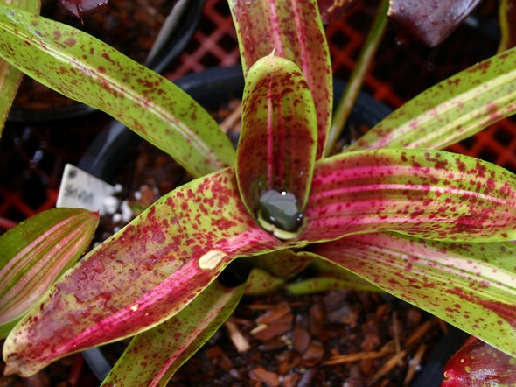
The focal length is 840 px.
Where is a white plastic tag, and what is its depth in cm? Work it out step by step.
Location: (82, 190)
Endpoints: (60, 183), (109, 196)
Size in the image = sqrt((109 - 60)^2 + (196 - 183)^2) = 51 px
Real size ≈ 2.1 cm
Distance from the camera = focal length * real size / size in the image = 840 * 2.1 / 51 = 34.6 cm
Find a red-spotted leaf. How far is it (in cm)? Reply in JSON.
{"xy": [419, 197], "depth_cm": 26.9}
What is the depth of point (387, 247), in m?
0.29
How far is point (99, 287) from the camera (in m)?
0.26
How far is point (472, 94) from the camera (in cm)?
31.0
